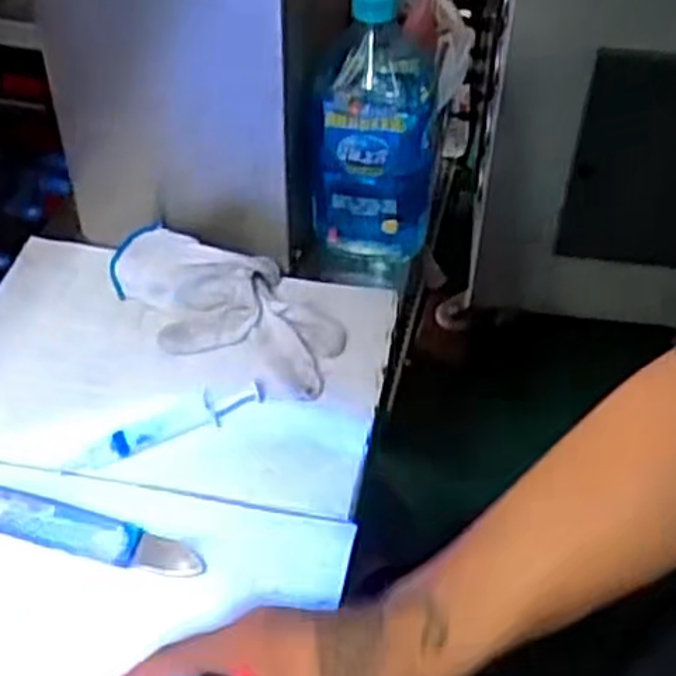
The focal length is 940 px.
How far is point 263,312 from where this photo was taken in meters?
0.67

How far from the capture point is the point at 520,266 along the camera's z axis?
1.47 metres

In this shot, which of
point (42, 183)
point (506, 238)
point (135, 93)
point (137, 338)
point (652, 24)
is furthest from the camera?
point (506, 238)

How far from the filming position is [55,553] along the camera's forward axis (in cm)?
57.1

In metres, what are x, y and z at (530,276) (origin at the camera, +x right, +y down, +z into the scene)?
(0.306, -0.099, 1.479)

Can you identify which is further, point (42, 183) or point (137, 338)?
point (42, 183)

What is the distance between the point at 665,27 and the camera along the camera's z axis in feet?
3.69

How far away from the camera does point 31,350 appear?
0.66m

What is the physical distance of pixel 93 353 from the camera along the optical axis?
2.177 ft

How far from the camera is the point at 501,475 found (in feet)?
4.93

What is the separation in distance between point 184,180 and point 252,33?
14.6 centimetres

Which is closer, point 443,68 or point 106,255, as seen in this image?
point 106,255

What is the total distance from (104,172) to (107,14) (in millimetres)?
147

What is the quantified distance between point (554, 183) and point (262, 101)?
2.764ft

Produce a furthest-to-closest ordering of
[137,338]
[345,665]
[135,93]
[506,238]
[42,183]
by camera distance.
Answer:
[506,238], [42,183], [137,338], [135,93], [345,665]

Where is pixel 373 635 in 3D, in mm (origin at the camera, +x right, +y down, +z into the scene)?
(17, 141, 458)

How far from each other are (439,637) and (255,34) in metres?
0.35

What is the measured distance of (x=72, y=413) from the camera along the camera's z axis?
62.6 centimetres

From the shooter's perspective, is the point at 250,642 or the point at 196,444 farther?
the point at 196,444

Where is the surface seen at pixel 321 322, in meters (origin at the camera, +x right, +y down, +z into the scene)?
(-0.012, -0.012, 0.677)

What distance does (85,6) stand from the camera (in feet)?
1.87

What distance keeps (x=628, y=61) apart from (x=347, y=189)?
657mm

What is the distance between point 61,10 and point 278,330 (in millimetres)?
256
